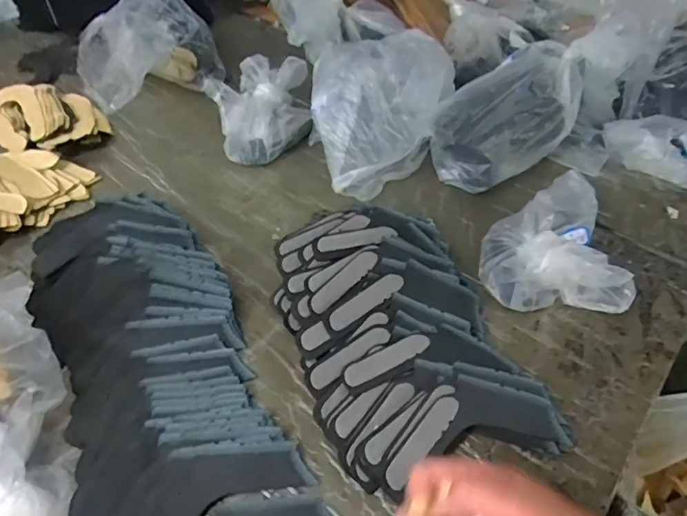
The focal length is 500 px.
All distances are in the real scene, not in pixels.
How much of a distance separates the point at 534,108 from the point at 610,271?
0.785ft

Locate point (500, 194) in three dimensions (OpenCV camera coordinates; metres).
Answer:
(0.195, -0.079, 0.621)

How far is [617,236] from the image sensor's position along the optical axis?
0.571m

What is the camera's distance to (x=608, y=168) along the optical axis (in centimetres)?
65.6

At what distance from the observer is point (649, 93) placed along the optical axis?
2.198ft

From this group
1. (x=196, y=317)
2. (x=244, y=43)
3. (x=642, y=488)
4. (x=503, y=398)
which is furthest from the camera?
(x=244, y=43)

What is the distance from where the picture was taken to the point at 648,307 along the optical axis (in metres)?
0.496

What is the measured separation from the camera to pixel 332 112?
2.085 ft

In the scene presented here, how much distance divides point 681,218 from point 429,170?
0.986ft

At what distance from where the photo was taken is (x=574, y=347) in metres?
0.466

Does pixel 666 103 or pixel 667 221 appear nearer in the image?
pixel 667 221

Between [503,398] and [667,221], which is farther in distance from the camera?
[667,221]

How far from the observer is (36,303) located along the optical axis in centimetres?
47.8

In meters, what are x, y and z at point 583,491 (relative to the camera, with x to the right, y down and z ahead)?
(0.181, 0.176, 0.377)

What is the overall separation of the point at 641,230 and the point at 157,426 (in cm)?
54.5

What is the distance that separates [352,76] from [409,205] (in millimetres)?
175

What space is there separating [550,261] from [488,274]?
0.063 m

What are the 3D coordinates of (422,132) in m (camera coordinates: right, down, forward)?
(0.094, -0.149, 0.596)

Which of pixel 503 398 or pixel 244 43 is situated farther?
pixel 244 43

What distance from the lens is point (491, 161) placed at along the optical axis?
0.595m

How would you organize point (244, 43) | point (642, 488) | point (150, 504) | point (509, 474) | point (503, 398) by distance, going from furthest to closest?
point (244, 43)
point (642, 488)
point (503, 398)
point (150, 504)
point (509, 474)

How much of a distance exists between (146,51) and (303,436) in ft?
2.021

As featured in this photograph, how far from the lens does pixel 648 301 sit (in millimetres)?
500
